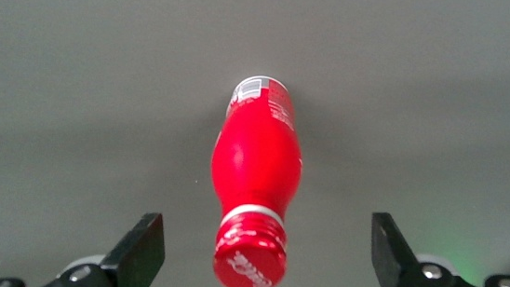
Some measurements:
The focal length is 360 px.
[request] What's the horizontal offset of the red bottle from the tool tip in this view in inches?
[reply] left 0.2 inches
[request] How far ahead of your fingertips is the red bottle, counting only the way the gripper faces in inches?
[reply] 1.0 inches
